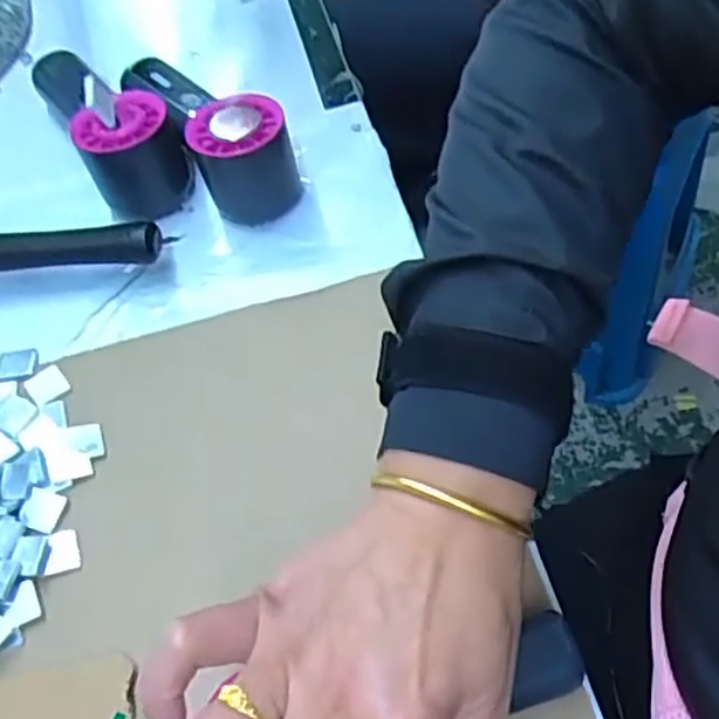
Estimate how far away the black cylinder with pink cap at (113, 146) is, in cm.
49.9
